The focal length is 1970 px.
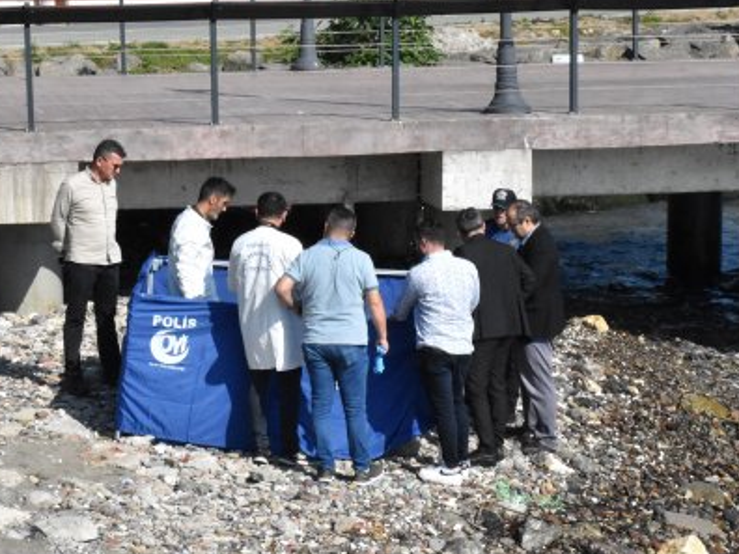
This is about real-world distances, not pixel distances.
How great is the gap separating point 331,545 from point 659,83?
11475mm

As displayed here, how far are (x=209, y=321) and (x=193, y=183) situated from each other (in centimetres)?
464

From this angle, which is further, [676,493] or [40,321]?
[40,321]

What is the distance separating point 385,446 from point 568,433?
1856mm

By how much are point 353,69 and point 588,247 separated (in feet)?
12.0

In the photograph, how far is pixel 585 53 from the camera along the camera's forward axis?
31051 millimetres

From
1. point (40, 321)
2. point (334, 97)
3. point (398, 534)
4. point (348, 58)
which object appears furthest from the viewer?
point (348, 58)

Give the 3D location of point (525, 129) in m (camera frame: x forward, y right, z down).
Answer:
(16.38, 1.29, -1.22)

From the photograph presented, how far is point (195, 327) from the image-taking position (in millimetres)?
12039

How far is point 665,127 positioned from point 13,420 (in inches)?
267

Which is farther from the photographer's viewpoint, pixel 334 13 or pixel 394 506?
pixel 334 13

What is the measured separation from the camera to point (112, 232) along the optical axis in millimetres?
12970

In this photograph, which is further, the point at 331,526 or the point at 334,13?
the point at 334,13

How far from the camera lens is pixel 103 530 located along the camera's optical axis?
10381 mm

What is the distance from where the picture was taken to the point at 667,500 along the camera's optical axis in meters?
12.3

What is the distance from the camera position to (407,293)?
11.7 m

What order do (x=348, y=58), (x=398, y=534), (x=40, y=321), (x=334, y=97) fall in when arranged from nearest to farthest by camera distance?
(x=398, y=534)
(x=40, y=321)
(x=334, y=97)
(x=348, y=58)

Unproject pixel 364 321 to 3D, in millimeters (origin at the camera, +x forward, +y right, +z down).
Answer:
(11409, -27, 259)

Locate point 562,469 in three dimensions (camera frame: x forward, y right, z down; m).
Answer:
(12.47, 1.22, 1.21)

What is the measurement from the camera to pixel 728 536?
465 inches

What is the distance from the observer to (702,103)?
18.3 meters

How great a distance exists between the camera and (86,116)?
17.8 metres

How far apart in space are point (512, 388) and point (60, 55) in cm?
1726
